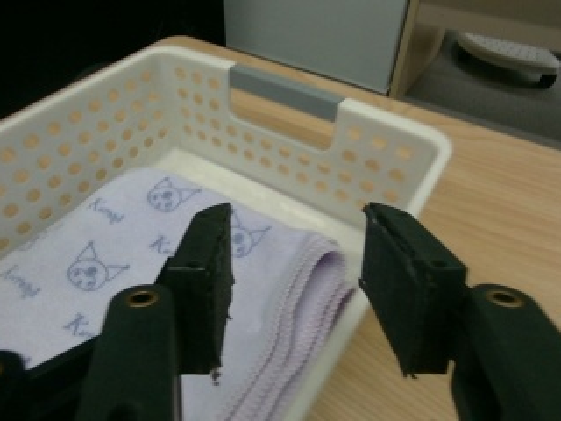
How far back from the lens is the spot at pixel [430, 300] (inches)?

2.8

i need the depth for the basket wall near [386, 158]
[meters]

0.213

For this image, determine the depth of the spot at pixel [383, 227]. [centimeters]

9.0

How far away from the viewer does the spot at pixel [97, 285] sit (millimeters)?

191

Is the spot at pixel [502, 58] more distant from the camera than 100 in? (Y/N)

N

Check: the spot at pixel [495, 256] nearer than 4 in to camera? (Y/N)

N

